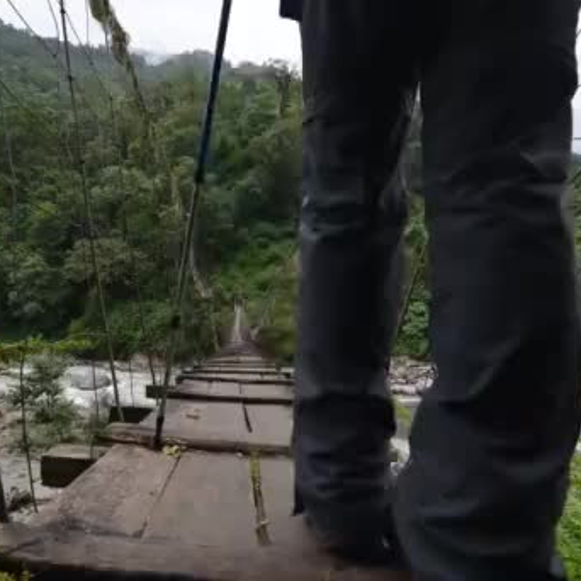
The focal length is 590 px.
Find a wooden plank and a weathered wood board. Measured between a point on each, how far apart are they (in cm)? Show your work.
Wooden plank: at (194, 439), depth ~ 186.9 cm
Weathered wood board: at (114, 493), depth ~ 147.8 cm
Gap across the image ~ 16.9 cm
Depth gap = 186.9 - 147.8 = 39.1 cm
Total distance = sqrt(gap across the image**2 + depth gap**2) = sqrt(16.9**2 + 39.1**2) = 42.6 cm
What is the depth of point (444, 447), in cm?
108.9
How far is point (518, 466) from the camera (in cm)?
104.5
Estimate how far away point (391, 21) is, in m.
1.210
